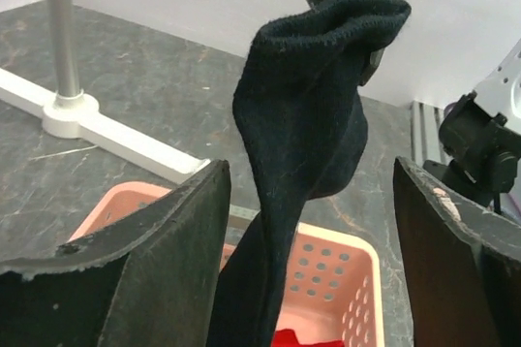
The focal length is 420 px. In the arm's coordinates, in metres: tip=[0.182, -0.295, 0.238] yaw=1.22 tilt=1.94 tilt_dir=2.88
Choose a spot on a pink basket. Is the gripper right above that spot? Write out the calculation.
Pink basket: at (331, 308)
Going straight down, the gripper lands at: (311, 168)
Offset right in the image ~ 0.063 m
Offset up in the image ~ 0.110 m, ignoring height (the point only appears below the landing spot because of the viewpoint)
Image right, in the arm's axes = (cos(yaw), sin(yaw)) = (cos(1.22), sin(1.22)) = (0.344, 0.939)
Image up, in the arm's axes = (-sin(yaw), cos(yaw)) = (-0.939, 0.344)
Move = offset right * image right + offset up * image up = 0.063 * (0.344, 0.939) + 0.110 * (-0.939, 0.344) = (-0.082, 0.097) m
New position = tip + move = (0.182, -0.295) + (-0.082, 0.097) = (0.100, -0.198) m
Distance to move = sqrt((-0.082)**2 + 0.097**2) = 0.127 m
Lined up (within 0.02 m)? 0.127 >= 0.02, so no
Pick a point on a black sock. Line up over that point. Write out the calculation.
Black sock: at (296, 102)
Going straight down, the gripper lands at: (311, 168)
Offset right in the image ~ -0.011 m
Offset up in the image ~ -0.015 m, ignoring height (the point only appears above the landing spot because of the viewpoint)
Image right, in the arm's axes = (cos(yaw), sin(yaw)) = (cos(1.22), sin(1.22)) = (0.344, 0.939)
Image up, in the arm's axes = (-sin(yaw), cos(yaw)) = (-0.939, 0.344)
Move = offset right * image right + offset up * image up = -0.011 * (0.344, 0.939) + (-0.015) * (-0.939, 0.344) = (0.010, -0.015) m
New position = tip + move = (0.182, -0.295) + (0.010, -0.015) = (0.192, -0.310) m
Distance to move = sqrt(0.010**2 + (-0.015)**2) = 0.018 m
Lined up to begin with (within 0.02 m)? 0.018 < 0.02, so yes
